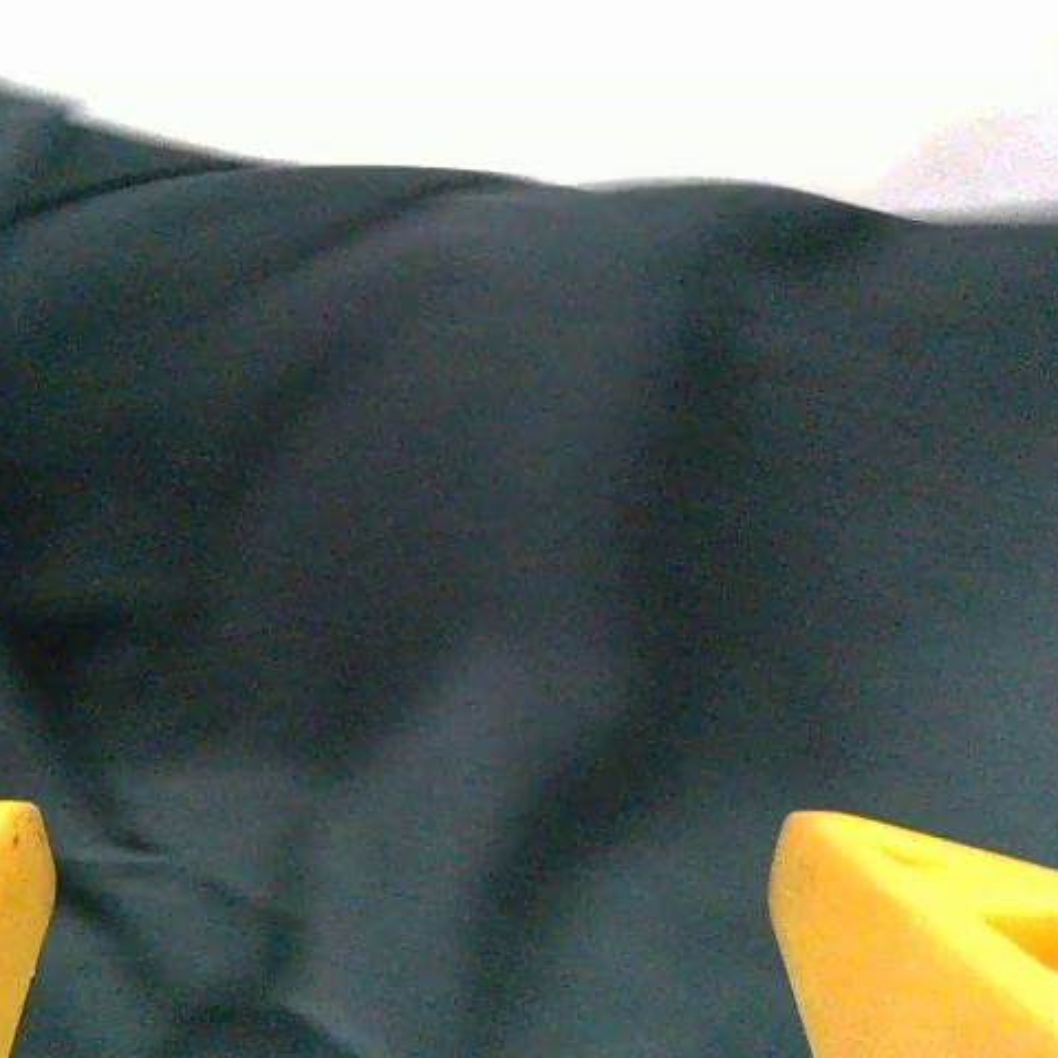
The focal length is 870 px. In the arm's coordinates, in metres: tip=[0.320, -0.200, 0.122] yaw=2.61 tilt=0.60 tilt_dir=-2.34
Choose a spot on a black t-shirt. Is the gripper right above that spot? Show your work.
Black t-shirt: at (415, 556)
Spot straight below the gripper: (337, 749)
Error right in the picture ≈ 0.016 m
Error up in the picture ≈ 0.042 m
Picture right, in the arm's axes = (cos(yaw), sin(yaw)) = (cos(2.61), sin(2.61)) = (-0.862, 0.507)
Picture up, in the arm's axes = (-sin(yaw), cos(yaw)) = (-0.507, -0.862)
Move = error right × picture right + error up × picture up = 0.016 × (-0.862, 0.507) + 0.042 × (-0.507, -0.862) = (-0.035, -0.028) m
Target = tip + move = (0.320, -0.200) + (-0.035, -0.028) = (0.285, -0.228) m
Length of the move = √((-0.035)² + (-0.028)²) = 0.045 m
Lined up (within 0.02 m)? 0.045 ≥ 0.02, so no
